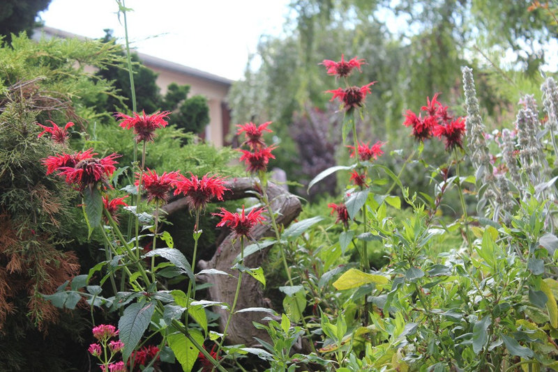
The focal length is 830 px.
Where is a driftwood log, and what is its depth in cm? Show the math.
Location: (254, 260)
Edge pixels: (230, 343), (254, 181)
Apparent size = sqrt((254 - 230)^2 + (343 - 181)^2) = 164 px
Physical size ≈ 35.3 cm
Depth = focal length * physical size / apparent size = 830 * 35.3 / 164 = 178.7 cm
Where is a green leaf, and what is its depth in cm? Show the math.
Location: (134, 325)
Edge pixels: (122, 358), (143, 304)
Apparent size = sqrt((143 - 122)^2 + (358 - 304)^2) = 58 px
Physical size ≈ 8.8 cm
Depth = focal length * physical size / apparent size = 830 * 8.8 / 58 = 125.9 cm
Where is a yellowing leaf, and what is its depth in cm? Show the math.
Location: (358, 279)
Edge pixels: (333, 283), (387, 278)
Apparent size = sqrt((387 - 333)^2 + (283 - 278)^2) = 54 px
Physical size ≈ 9.5 cm
Depth = focal length * physical size / apparent size = 830 * 9.5 / 54 = 146.0 cm
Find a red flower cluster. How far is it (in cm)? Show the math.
Location: (82, 168)
Edge pixels: (42, 163), (114, 171)
Apparent size = sqrt((114 - 42)^2 + (171 - 163)^2) = 72 px
Physical size ≈ 10.9 cm
Depth = focal length * physical size / apparent size = 830 * 10.9 / 72 = 125.7 cm
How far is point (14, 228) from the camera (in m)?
1.48
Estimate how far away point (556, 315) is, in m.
1.35
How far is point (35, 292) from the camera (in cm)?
142.9
